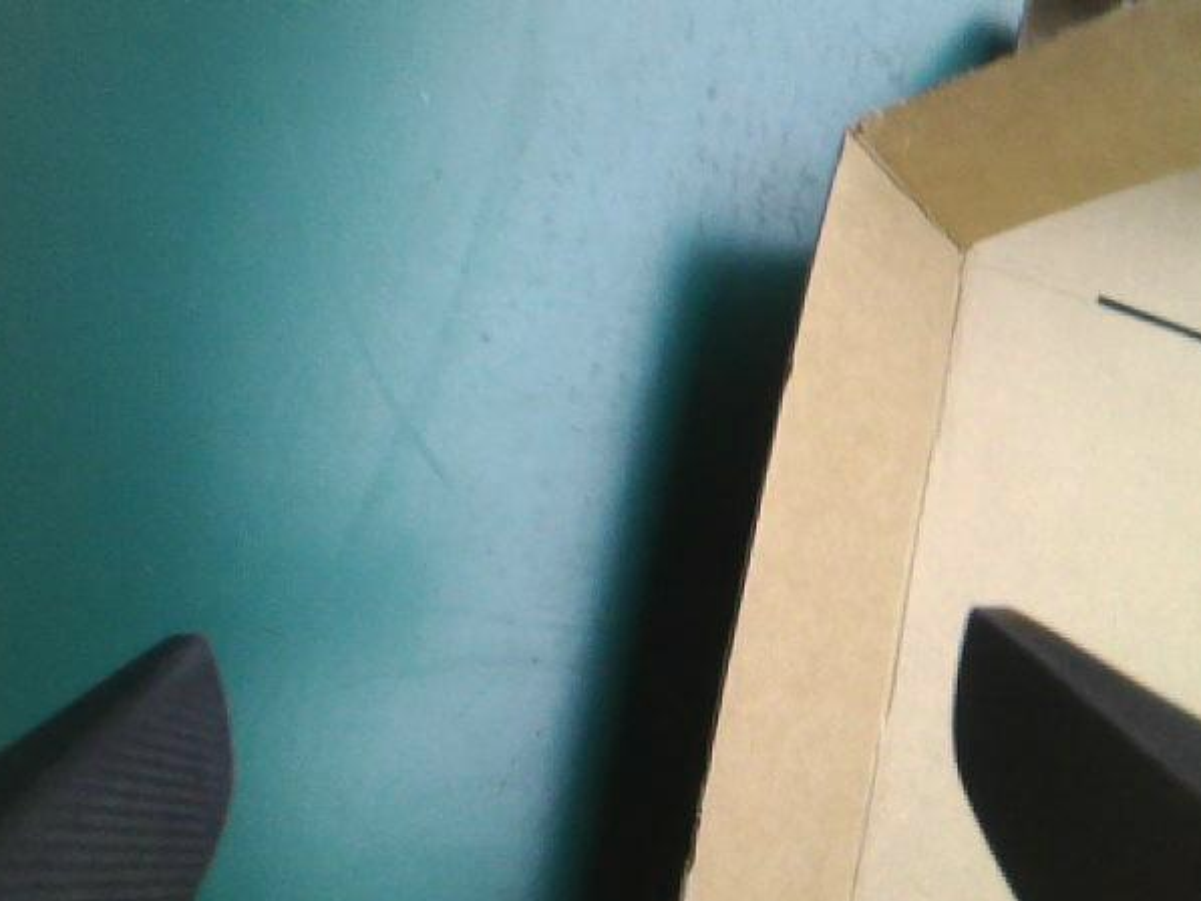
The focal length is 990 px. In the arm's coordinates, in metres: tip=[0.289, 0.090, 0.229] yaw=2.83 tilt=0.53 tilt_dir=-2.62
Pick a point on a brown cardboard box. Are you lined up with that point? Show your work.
Brown cardboard box: pixel (996, 441)
Going straight down, the gripper lands at: (365, 567)
Error right in the image ≈ 0.217 m
Error up in the image ≈ 0.030 m
Image right, in the arm's axes = (cos(yaw), sin(yaw)) = (cos(2.83), sin(2.83)) = (-0.952, 0.307)
Image up, in the arm's axes = (-sin(yaw), cos(yaw)) = (-0.307, -0.952)
Move = error right × image right + error up × image up = 0.217 × (-0.952, 0.307) + 0.030 × (-0.307, -0.952) = (-0.216, 0.038) m
New position = tip + move = (0.289, 0.090) + (-0.216, 0.038) = (0.073, 0.128) m
Length of the move = √((-0.216)² + 0.038²) = 0.219 m
Lined up (within 0.02 m)? 0.219 ≥ 0.02, so no
